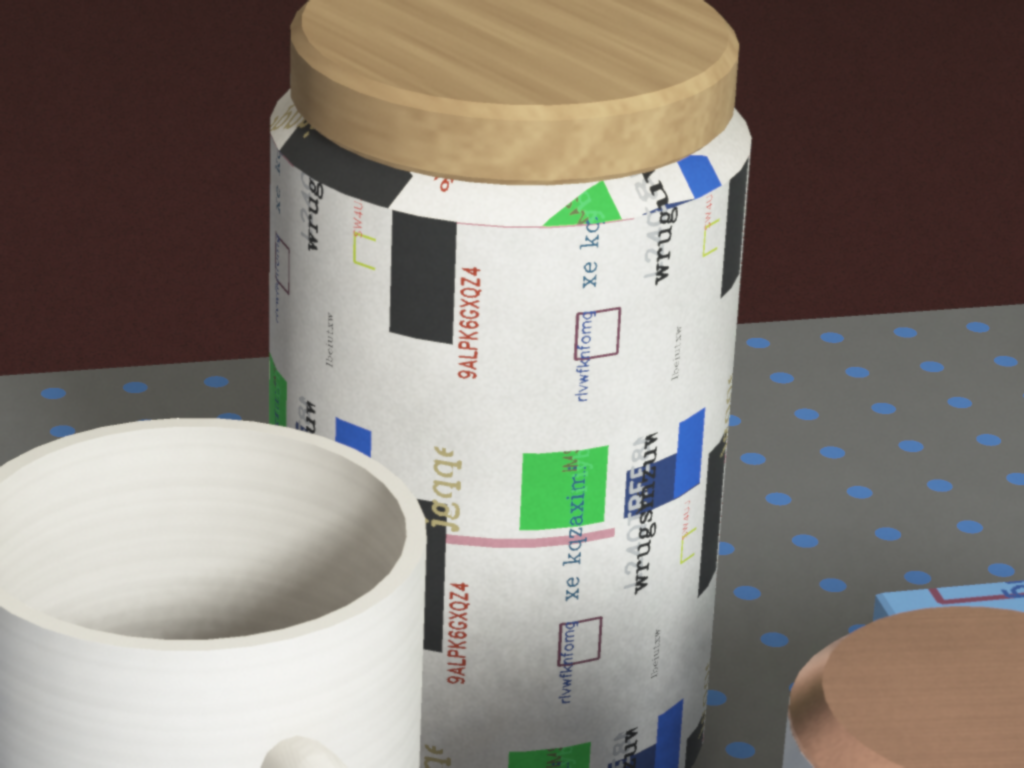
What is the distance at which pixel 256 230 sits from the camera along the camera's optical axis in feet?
8.239

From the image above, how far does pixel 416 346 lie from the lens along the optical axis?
56.2 cm

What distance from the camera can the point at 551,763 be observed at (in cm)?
60.0

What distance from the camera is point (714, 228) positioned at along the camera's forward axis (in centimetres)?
57.0

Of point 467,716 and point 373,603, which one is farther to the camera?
point 467,716

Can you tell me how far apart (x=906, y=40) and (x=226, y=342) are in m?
0.881

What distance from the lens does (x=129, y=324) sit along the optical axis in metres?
2.354

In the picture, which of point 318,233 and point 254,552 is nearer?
point 254,552

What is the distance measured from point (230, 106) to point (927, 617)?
2336 mm

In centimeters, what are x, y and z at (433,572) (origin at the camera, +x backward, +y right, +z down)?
(-58.1, -1.4, 3.4)

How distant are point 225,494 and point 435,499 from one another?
6.0 cm

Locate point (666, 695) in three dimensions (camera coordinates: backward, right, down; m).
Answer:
(-0.609, 0.029, 0.059)

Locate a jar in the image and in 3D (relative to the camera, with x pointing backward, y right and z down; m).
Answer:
(525, 343), at (-0.558, 0.002, -0.007)

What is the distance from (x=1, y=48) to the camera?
283.6 centimetres

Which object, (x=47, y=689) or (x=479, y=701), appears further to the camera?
(x=479, y=701)

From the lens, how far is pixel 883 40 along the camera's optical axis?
9.648 ft

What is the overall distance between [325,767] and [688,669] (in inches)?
6.54

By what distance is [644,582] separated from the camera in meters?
0.591
